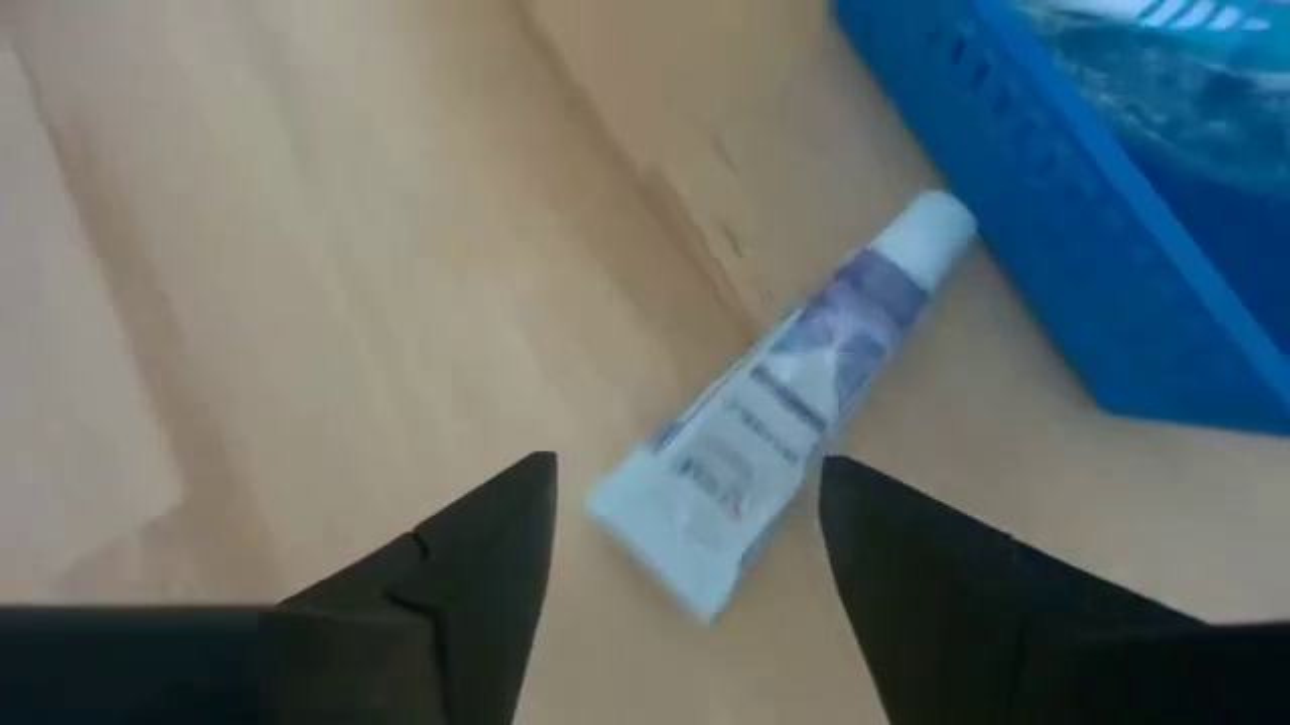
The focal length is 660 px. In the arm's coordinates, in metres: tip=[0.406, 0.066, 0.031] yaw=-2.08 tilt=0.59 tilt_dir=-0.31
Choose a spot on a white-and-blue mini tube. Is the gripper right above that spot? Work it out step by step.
White-and-blue mini tube: pixel (783, 409)
Going straight down, the gripper lands at: (707, 485)
Offset right in the picture ~ 0.016 m
Offset up in the picture ~ 0.015 m
Picture right, in the arm's axes = (cos(yaw), sin(yaw)) = (cos(-2.08), sin(-2.08)) = (-0.487, -0.873)
Picture up, in the arm's axes = (-sin(yaw), cos(yaw)) = (0.873, -0.487)
Move = offset right * picture right + offset up * picture up = 0.016 * (-0.487, -0.873) + 0.015 * (0.873, -0.487) = (0.005, -0.021) m
Goal = tip + move = (0.406, 0.066) + (0.005, -0.021) = (0.411, 0.045) m
Distance to move = sqrt(0.005**2 + (-0.021)**2) = 0.022 m
Lined up (within 0.02 m)? 0.022 >= 0.02, so no
